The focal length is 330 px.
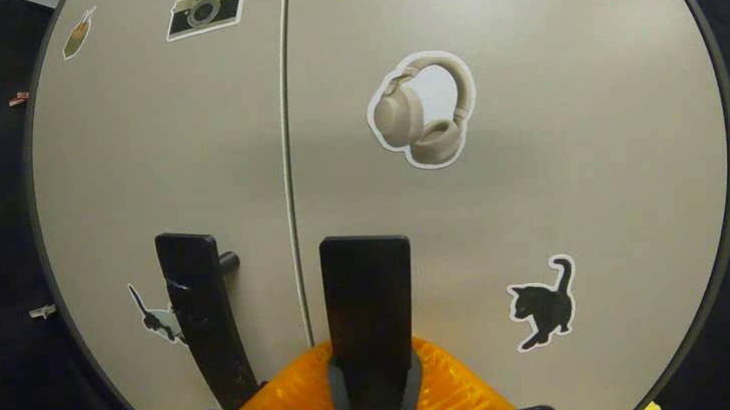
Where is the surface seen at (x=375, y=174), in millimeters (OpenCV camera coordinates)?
(4, -14, 129)

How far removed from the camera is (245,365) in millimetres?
119

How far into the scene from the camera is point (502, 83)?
4.56 inches

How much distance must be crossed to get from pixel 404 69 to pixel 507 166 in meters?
0.062

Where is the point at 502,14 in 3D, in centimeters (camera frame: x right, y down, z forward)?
(6.1, -9.6, 10.9)

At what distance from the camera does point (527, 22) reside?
10.9 centimetres

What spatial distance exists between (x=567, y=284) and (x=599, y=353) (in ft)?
0.227

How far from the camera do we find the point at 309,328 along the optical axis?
147mm

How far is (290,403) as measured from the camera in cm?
8.1

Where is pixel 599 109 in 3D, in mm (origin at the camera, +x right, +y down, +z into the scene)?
(107, -48, 111)

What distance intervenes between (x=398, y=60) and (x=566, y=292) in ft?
0.471

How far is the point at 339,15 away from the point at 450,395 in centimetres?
17.2

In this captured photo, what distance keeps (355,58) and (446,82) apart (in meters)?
0.039

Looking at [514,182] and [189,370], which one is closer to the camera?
[514,182]

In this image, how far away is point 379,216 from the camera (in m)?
0.132

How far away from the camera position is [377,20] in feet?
0.385

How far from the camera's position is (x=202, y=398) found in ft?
0.577

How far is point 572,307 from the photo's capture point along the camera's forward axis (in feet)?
0.421

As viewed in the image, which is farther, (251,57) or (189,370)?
(189,370)

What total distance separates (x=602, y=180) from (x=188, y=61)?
213 mm
